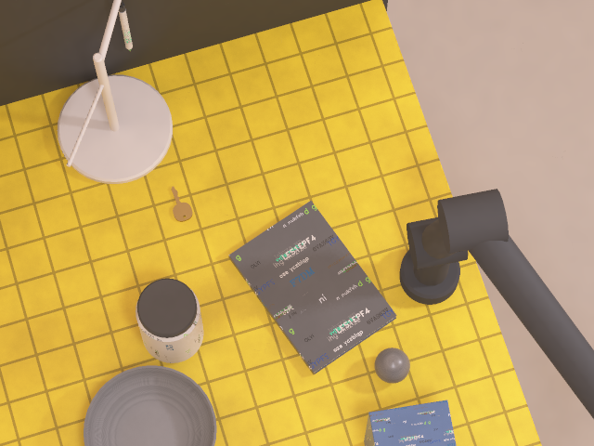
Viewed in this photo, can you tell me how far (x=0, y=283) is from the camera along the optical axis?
2.525 meters

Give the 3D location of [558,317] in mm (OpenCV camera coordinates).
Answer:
(286, 103, 2090)

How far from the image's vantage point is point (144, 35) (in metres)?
2.537

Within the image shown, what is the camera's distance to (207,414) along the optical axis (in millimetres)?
2443

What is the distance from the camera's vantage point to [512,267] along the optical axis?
6.784 ft

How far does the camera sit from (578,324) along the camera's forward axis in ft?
11.261

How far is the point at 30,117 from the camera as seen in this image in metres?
2.600

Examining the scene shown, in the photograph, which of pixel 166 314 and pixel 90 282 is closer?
pixel 166 314

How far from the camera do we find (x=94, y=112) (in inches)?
101.87

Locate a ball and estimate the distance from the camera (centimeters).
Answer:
(392, 365), 244.4 centimeters

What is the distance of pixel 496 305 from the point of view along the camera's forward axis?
11.298 ft

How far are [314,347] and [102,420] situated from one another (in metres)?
0.289

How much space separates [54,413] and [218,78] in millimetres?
513

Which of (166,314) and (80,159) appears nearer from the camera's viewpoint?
(166,314)

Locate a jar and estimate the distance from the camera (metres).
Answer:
[170,321], 2.372 metres

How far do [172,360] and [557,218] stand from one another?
1.224 m

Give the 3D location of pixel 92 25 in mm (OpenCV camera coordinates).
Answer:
(-264, -254, 2460)

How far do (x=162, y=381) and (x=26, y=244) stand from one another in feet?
0.881
